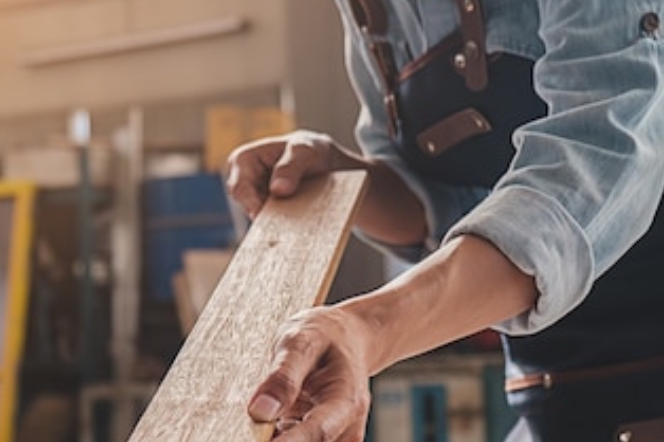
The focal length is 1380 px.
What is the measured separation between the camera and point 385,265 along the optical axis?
688 cm

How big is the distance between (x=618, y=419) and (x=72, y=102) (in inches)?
273

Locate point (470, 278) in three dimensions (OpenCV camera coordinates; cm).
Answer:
(12, 5, 121)

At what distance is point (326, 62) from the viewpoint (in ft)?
24.0

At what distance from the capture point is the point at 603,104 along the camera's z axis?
1.28 meters

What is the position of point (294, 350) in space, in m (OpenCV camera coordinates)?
(-0.03, 0.10, 1.07)

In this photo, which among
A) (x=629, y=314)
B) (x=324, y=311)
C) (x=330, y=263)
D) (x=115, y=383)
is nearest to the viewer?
(x=324, y=311)

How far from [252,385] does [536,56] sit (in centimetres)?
60

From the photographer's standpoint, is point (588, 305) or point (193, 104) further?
point (193, 104)

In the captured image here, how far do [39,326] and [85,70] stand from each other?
1.79 meters

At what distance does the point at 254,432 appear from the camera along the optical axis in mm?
1055

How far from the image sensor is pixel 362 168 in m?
1.74

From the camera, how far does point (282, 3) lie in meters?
7.64

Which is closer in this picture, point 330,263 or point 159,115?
point 330,263

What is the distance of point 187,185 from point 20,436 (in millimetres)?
1584

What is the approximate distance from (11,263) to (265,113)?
155 cm

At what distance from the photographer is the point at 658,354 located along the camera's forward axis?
1644mm

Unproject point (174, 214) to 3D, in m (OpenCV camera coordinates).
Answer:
(-0.81, -0.03, 7.09)

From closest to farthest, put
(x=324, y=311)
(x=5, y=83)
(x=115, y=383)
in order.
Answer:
(x=324, y=311) → (x=115, y=383) → (x=5, y=83)

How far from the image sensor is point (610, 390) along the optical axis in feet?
5.43

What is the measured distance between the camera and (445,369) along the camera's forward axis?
5923 millimetres

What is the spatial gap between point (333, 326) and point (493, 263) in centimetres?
19

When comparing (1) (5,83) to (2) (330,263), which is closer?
(2) (330,263)
